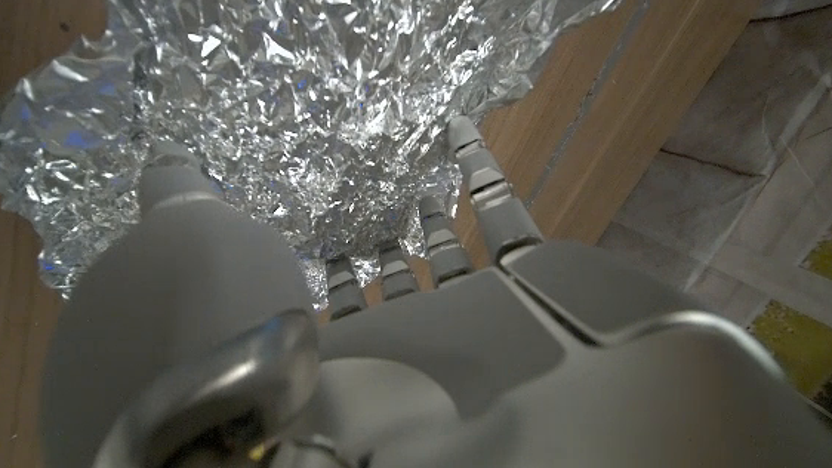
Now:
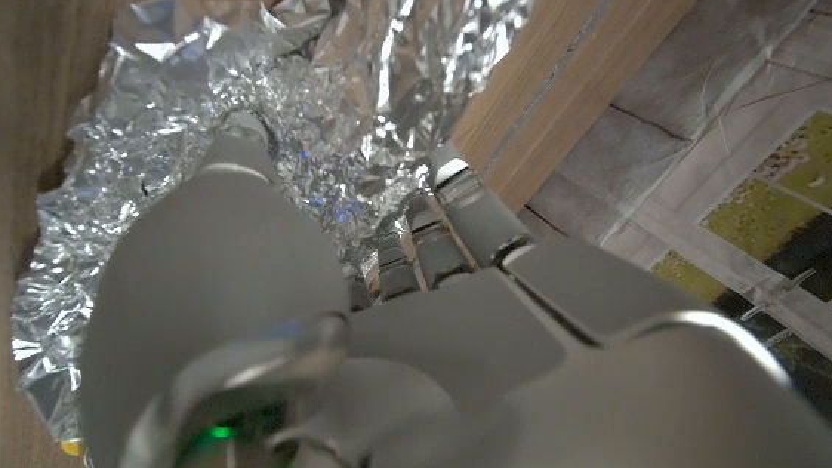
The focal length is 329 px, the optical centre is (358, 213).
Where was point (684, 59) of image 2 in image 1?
[733, 99]
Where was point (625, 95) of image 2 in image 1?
[676, 139]
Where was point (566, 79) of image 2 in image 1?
[594, 123]
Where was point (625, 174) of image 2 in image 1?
[693, 217]
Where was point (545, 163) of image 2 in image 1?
[597, 211]
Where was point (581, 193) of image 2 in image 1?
[646, 242]
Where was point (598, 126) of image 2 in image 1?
[652, 172]
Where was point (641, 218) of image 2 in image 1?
[724, 264]
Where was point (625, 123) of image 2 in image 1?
[682, 166]
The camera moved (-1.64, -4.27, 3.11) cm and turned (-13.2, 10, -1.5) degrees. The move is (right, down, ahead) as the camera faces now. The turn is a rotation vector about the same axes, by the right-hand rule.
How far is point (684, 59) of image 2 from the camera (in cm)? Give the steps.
In image 1: (733, 99)
Lens distortion: small, but non-square pixels can throw off triangulation
Depth by eye ≈ 43.8 cm
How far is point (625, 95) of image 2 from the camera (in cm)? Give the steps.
In image 1: (676, 139)
Lens distortion: small, but non-square pixels can throw off triangulation
Depth by eye ≈ 48.2 cm
